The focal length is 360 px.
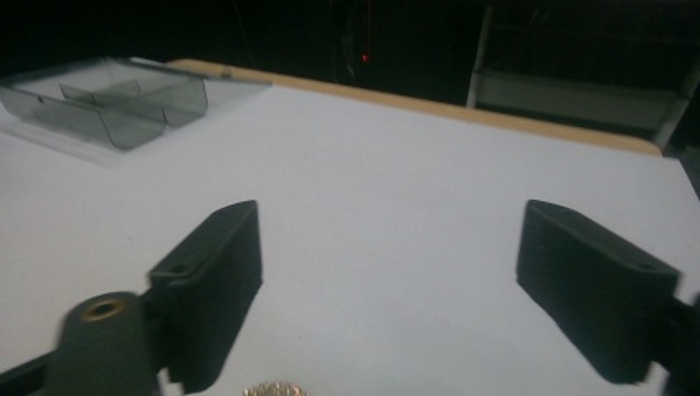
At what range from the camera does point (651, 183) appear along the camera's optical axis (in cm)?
31.0

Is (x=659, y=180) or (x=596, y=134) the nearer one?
(x=659, y=180)

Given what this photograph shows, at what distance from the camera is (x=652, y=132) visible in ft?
4.716

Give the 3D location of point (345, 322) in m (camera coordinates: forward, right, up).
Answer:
(0.191, -0.002, -0.067)

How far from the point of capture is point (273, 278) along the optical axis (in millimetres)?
217

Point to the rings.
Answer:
(274,390)

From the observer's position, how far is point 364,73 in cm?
206.7

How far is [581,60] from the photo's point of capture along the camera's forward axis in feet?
5.043

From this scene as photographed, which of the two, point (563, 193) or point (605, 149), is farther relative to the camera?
point (605, 149)

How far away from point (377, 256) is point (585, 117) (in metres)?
1.685

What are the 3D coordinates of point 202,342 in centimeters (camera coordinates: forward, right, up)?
(6.5, -2.7, -2.6)

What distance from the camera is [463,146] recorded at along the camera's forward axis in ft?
1.223

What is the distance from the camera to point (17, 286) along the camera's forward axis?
0.209 meters

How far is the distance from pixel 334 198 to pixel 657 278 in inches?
9.30

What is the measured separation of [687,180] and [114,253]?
1.511 feet

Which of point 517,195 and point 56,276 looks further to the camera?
point 517,195

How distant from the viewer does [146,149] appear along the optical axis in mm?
358

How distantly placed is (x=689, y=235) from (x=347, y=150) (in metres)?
0.275
